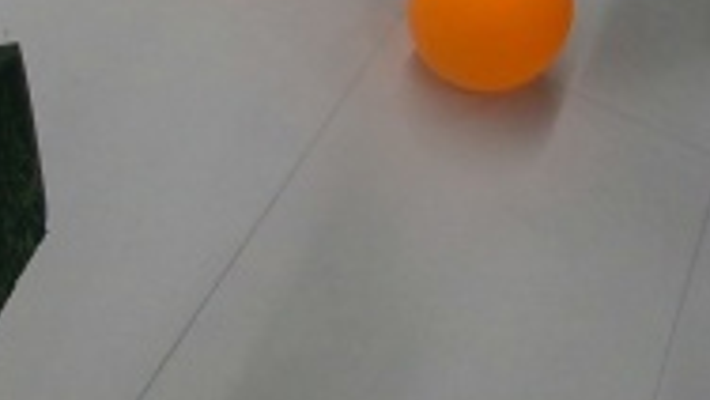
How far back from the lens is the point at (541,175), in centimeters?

About 20.3cm

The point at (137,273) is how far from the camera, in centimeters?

About 17.5cm

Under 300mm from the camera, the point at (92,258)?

Yes

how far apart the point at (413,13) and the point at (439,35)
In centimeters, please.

About 1.0cm

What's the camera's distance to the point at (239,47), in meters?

About 0.213m

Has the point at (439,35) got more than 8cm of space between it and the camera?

Yes

